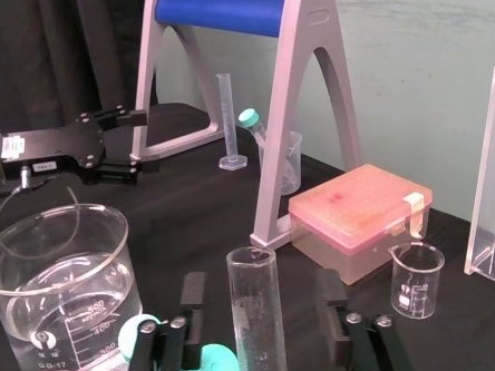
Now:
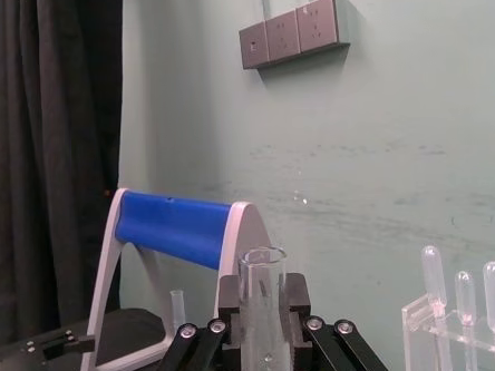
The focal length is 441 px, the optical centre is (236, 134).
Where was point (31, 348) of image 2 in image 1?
[85, 118]
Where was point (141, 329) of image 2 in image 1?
[182, 119]
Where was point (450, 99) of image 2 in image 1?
out of view
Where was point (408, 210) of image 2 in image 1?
out of view
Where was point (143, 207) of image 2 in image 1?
out of view
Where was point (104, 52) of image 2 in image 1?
out of view
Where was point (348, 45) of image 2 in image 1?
out of view
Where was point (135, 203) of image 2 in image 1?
out of view
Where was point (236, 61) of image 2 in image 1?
out of view
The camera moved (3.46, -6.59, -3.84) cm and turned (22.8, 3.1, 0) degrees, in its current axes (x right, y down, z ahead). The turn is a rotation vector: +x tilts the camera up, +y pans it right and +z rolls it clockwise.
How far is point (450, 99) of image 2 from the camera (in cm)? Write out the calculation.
Match in image 1: out of view, so can't triangulate
Estimated depth ≈ 65.7 cm
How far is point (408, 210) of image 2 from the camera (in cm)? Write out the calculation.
Match in image 1: out of view, so can't triangulate
Estimated depth ≈ 71.8 cm
